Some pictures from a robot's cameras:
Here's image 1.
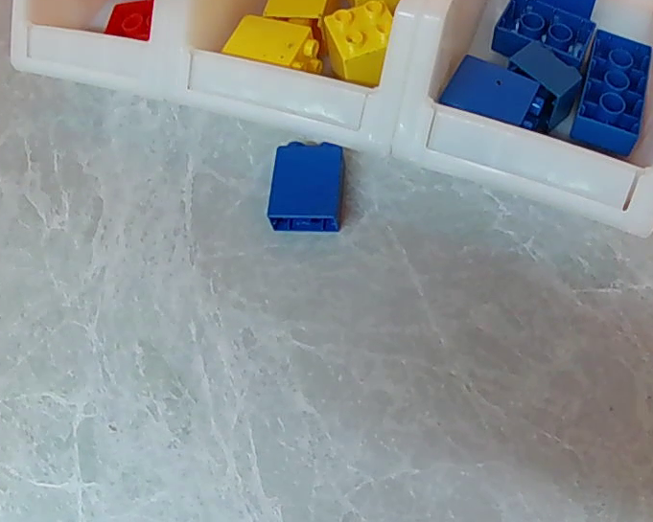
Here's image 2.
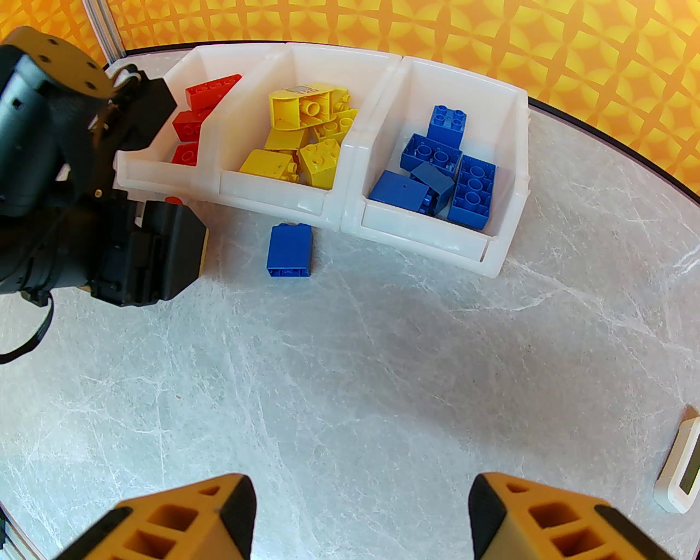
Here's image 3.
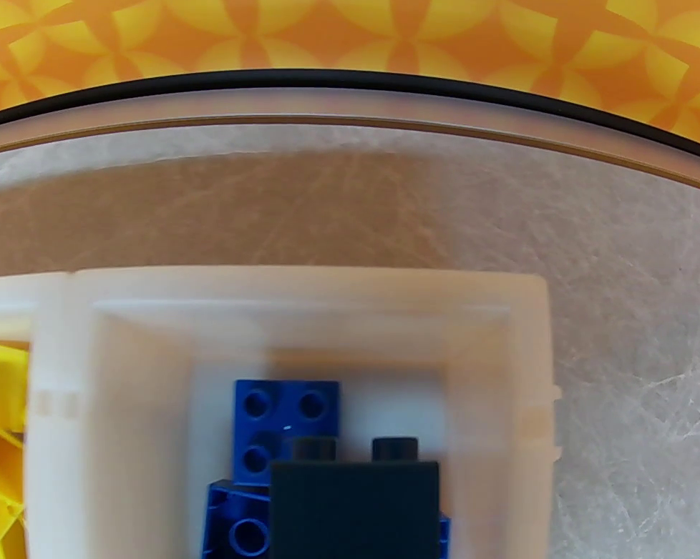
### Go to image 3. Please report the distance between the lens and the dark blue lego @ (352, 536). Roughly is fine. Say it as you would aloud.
three inches

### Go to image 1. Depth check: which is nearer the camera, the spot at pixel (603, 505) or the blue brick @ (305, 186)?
the spot at pixel (603, 505)

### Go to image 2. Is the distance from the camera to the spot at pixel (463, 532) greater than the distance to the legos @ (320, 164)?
nope

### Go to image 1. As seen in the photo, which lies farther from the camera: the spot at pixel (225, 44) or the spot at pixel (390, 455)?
the spot at pixel (225, 44)

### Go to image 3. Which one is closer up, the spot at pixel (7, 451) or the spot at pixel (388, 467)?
the spot at pixel (388, 467)

